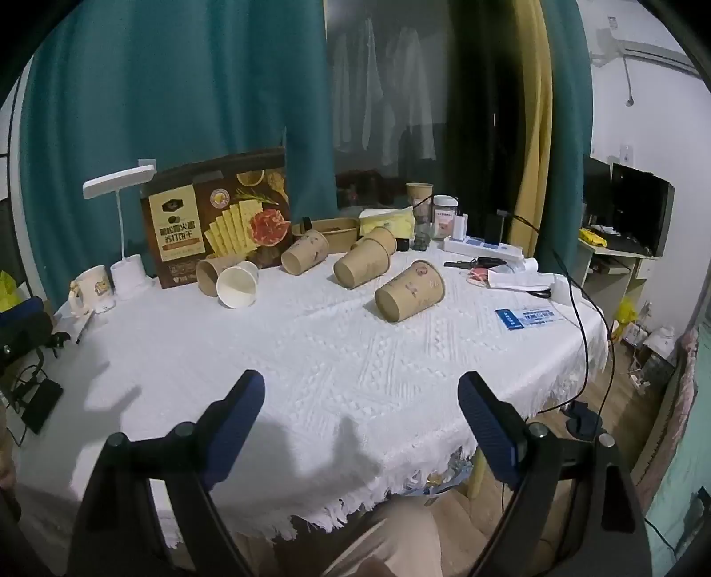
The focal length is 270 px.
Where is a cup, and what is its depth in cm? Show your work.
Pixel: (416, 289)
Opposite edges: (382, 313), (438, 273)
Apparent size = sqrt((438 - 382)^2 + (313 - 273)^2) = 69 px
Physical size ≈ 9.9 cm
Depth = focal length * physical size / apparent size = 270 * 9.9 / 69 = 38.7 cm
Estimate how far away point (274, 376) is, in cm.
30.0
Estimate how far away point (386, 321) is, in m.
0.392
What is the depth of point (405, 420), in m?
0.244
